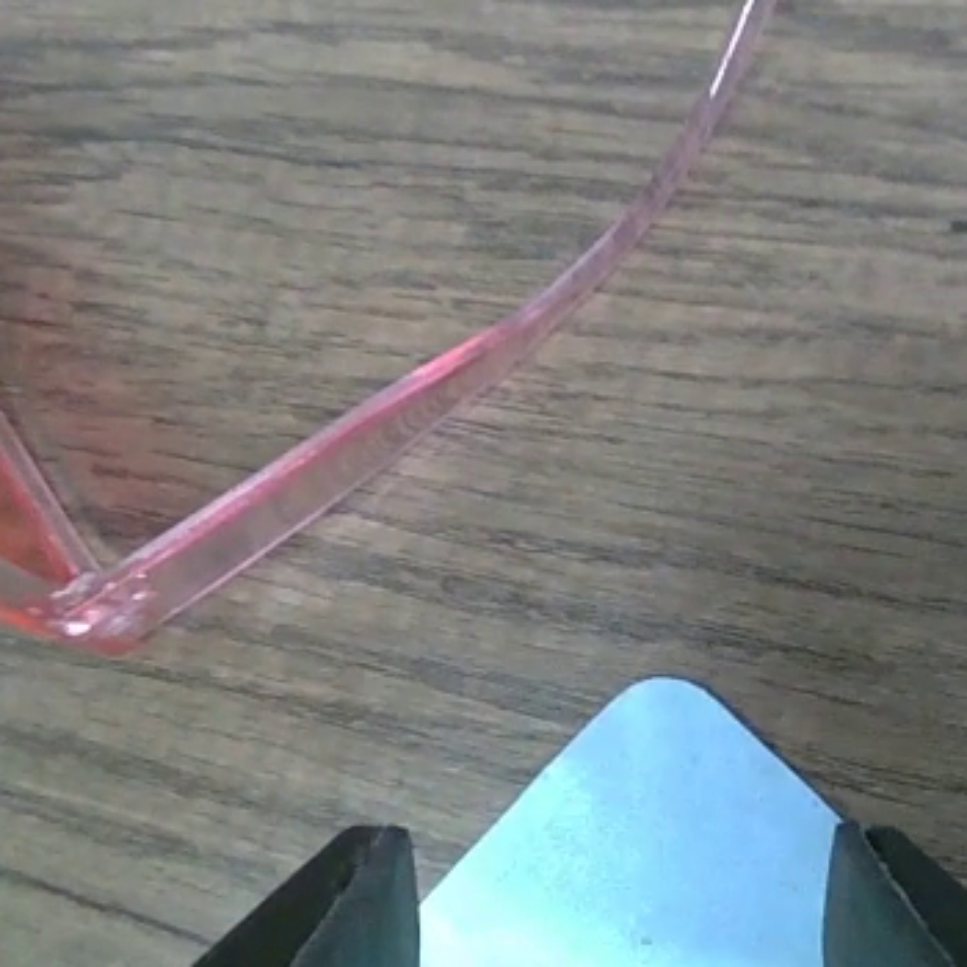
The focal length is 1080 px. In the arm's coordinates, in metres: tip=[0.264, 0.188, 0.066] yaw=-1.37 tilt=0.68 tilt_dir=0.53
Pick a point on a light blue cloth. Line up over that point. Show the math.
Light blue cloth: at (636, 946)
Spot straight below the gripper: (719, 834)
Error right in the picture ≈ -0.011 m
Error up in the picture ≈ -0.015 m
Picture right, in the arm's axes = (cos(yaw), sin(yaw)) = (cos(-1.37), sin(-1.37)) = (0.199, -0.980)
Picture up, in the arm's axes = (-sin(yaw), cos(yaw)) = (0.980, 0.199)
Move = error right × picture right + error up × picture up = -0.011 × (0.199, -0.980) + (-0.015) × (0.980, 0.199) = (-0.017, 0.008) m
New position = tip + move = (0.264, 0.188) + (-0.017, 0.008) = (0.247, 0.196) m
Distance to move = √((-0.017)² + 0.008²) = 0.019 m
Lined up before moving (within 0.02 m)? 0.019 < 0.02, so yes
